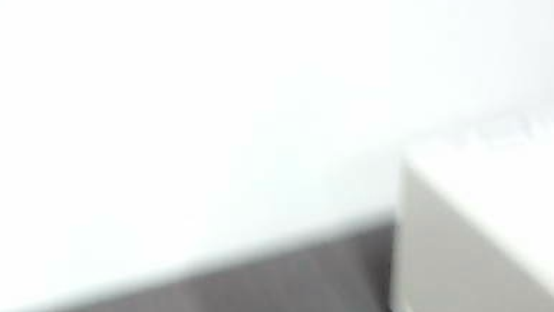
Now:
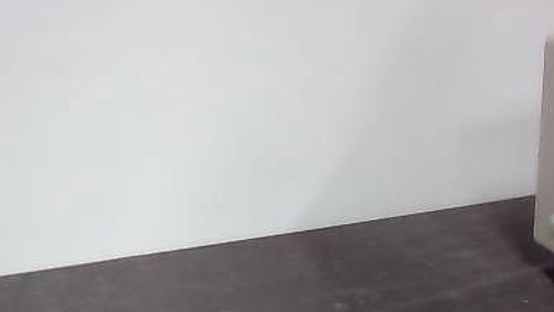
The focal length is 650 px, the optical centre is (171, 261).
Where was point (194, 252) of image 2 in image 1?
[93, 310]
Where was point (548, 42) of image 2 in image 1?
[405, 168]
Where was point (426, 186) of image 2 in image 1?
[303, 224]
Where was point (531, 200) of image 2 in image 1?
[394, 230]
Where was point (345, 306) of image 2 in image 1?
out of view
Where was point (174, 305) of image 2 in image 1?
out of view
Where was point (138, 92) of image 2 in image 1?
[20, 176]
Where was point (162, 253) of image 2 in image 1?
out of view
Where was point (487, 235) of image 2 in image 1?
[356, 284]
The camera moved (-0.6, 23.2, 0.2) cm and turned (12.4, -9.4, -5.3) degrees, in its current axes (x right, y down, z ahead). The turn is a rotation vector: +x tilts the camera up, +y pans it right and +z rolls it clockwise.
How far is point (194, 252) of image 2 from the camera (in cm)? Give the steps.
Same point in image 1: (93, 310)
Lens distortion: small
Without the rotation = (93, 310) rotated by (-12.4, 9.4, 5.3) degrees = (188, 453)
Parallax in y = 453 - 252 = 201 px
Pixels from centre = 453 - 261 = 192 px
Depth = (focal length * move down - pixels from centre * move ahead) / parallax = (650 * 23.2 - 192 * 0.2) / 201 = (15080 - 38.4) / 201 = 15041.6 / 201 = 74.8 cm
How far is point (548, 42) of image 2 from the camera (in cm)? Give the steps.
Same point in image 1: (405, 168)
Lens distortion: small
Without the rotation = (405, 168) rotated by (-12.4, 9.4, 5.3) degrees = (535, 337)
Parallax in y = 337 - 42 = 295 px
Pixels from centre = 337 - 261 = 76 px
Depth = (focal length * move down - pixels from centre * move ahead) / parallax = (650 * 23.2 - 76 * 0.2) / 295 = (15080 - 15.2) / 295 = 15064.8 / 295 = 51.1 cm
